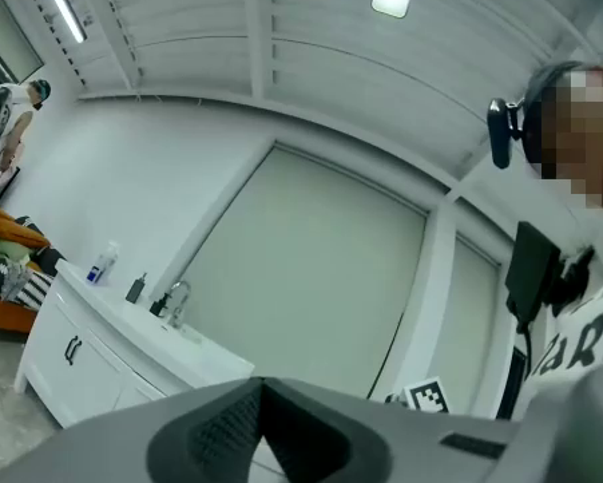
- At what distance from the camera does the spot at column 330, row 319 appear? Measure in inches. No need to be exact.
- The distance between the lens and the spot at column 330, row 319 is 51 in.
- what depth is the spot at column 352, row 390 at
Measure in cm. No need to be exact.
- Measured from the camera, the spot at column 352, row 390 is 111 cm away.
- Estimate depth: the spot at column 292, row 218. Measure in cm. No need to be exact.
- Along the camera's viewing axis, the spot at column 292, row 218 is 157 cm out.
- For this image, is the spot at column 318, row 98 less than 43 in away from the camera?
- No.
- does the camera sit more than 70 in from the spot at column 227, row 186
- No.
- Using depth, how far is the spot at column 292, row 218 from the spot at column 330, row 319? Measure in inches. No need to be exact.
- The distance of the spot at column 292, row 218 from the spot at column 330, row 319 is about 31 in.
